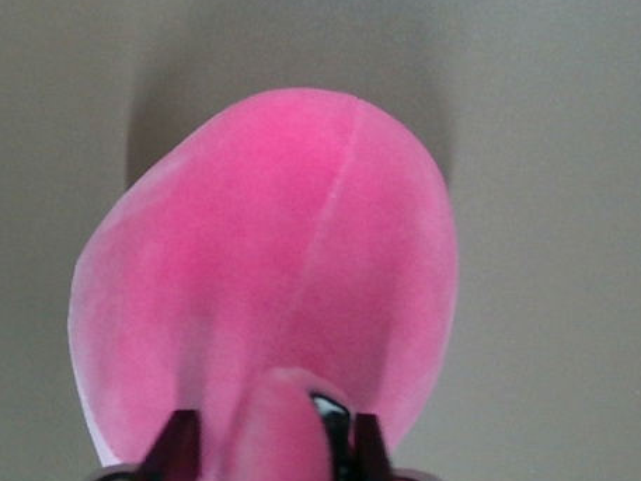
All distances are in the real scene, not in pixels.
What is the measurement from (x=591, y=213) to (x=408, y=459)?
169mm

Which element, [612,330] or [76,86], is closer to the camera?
[76,86]

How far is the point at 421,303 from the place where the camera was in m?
0.162

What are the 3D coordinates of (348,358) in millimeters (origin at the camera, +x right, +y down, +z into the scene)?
(8, 34, 154)

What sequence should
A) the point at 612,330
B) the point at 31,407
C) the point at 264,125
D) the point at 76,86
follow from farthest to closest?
the point at 31,407 > the point at 612,330 > the point at 76,86 > the point at 264,125

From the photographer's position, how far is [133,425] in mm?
149

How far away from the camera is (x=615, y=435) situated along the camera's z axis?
29.5 cm

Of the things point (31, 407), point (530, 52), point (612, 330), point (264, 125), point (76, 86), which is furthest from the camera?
point (31, 407)

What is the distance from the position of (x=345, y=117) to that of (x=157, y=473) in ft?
0.363

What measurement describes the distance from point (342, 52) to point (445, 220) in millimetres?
96

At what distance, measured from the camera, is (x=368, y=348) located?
15.6cm

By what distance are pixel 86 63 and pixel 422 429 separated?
254mm

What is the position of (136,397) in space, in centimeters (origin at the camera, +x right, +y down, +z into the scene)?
(-5.2, 4.4, 15.0)

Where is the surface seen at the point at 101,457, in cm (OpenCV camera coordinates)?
(-6.6, 6.5, 15.9)

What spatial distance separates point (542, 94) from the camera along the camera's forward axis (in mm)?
230

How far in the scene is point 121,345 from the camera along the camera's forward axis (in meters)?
0.153

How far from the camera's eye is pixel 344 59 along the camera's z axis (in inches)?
9.09

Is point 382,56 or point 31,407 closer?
point 382,56

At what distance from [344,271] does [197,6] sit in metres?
0.141

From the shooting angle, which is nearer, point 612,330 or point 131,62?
point 131,62

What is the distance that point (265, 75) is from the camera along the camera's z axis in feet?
0.774

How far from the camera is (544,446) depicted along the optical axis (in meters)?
0.301

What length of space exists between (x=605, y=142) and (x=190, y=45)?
18.2 cm
